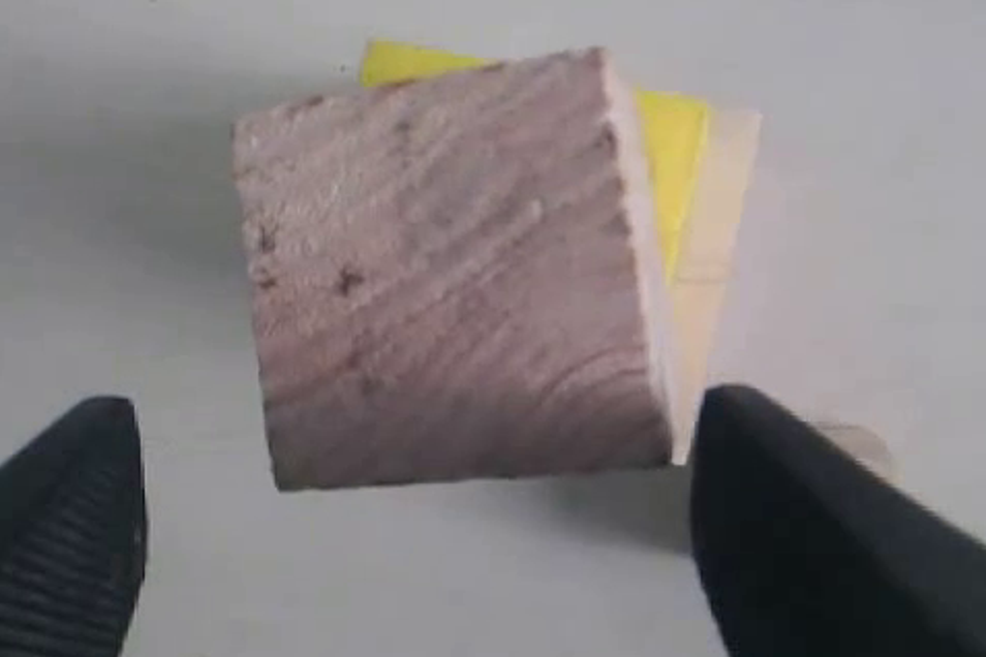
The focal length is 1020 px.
the large wood cube located at (461, 315) offset from gripper (L/R): right 5 mm
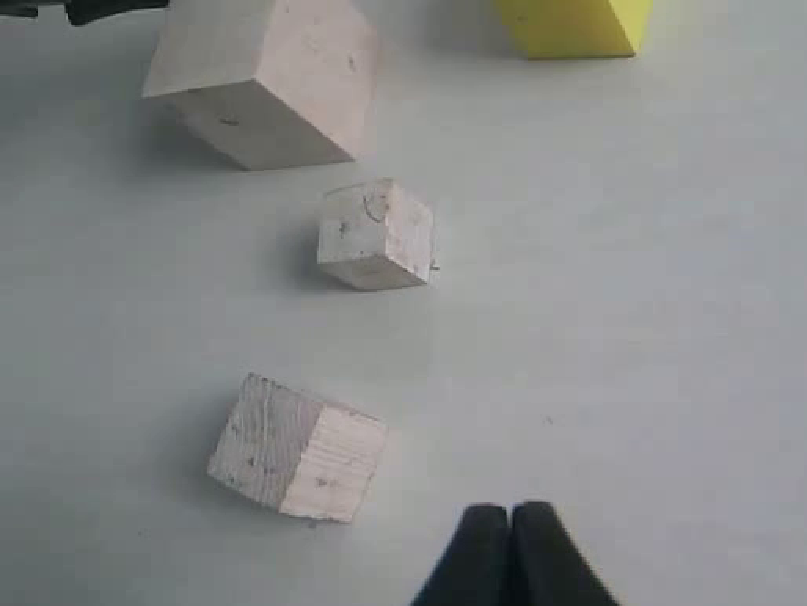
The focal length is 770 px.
the yellow cube located at (550, 27) offset from gripper (L/R): right 25 mm
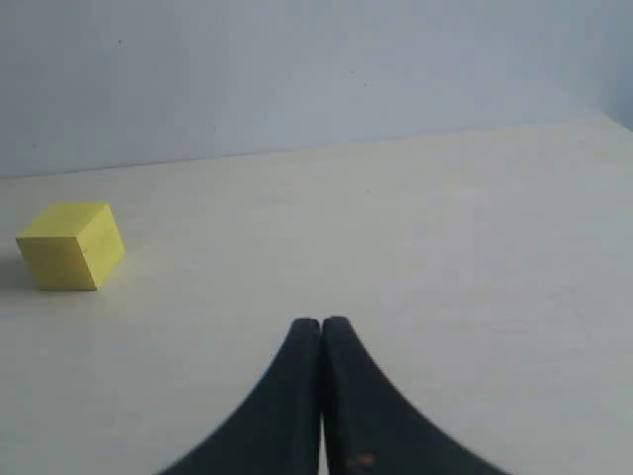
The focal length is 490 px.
the yellow cube located at (71, 246) offset from gripper (L/R): left 211 mm
